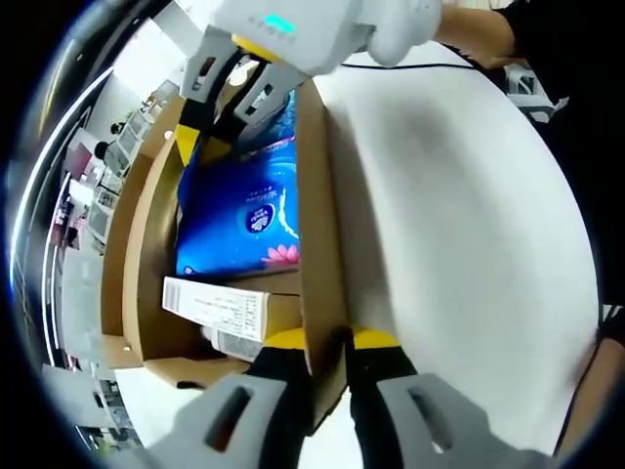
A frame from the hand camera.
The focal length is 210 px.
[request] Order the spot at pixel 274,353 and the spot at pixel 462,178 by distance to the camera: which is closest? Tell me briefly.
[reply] The spot at pixel 274,353, by the look of it.
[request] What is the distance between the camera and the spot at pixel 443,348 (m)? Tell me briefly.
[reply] 0.116 m from the camera.
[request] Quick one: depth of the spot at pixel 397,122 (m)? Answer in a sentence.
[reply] It's about 0.187 m away.
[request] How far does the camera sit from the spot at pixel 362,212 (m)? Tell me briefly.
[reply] Depth: 0.170 m.
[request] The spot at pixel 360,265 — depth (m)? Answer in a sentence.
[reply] The camera is 0.157 m from the spot at pixel 360,265.
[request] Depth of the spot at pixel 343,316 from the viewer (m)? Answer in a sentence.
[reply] Its depth is about 0.129 m.
